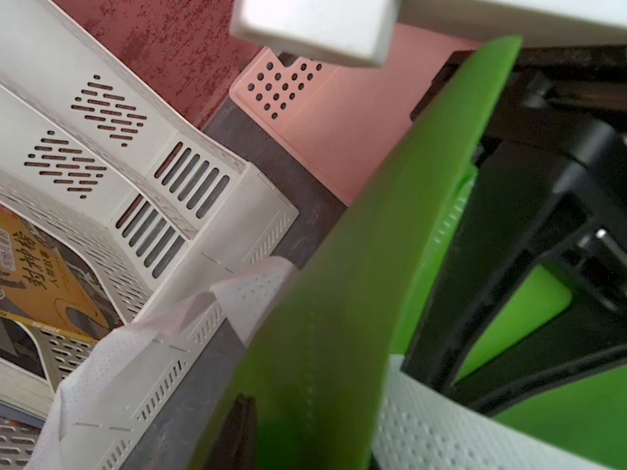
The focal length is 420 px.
(1) What's the remaining forward stroke to the white file holder near (163, 208)? In inches, please. Roughly is fine. Reply in plain English.
Solution: That'd be 14 in.
(2) Side offset from my fingertips to the white file holder near (163, 208)? In inches, please. Roughly is fine. Reply in plain English.
Solution: It's 6 in left.
